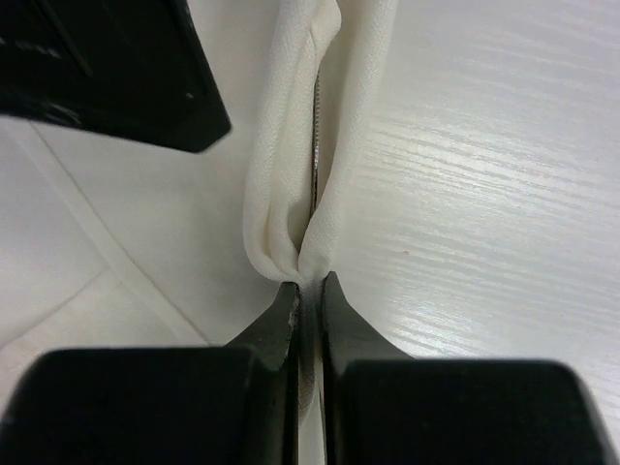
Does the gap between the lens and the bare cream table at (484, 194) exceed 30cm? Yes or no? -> no
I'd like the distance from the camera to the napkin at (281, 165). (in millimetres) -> 136
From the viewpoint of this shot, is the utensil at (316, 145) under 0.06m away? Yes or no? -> no
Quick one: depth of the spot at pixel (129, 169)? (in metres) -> 0.156
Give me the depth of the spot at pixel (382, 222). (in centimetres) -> 15.3
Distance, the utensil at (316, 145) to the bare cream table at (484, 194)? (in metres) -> 0.070
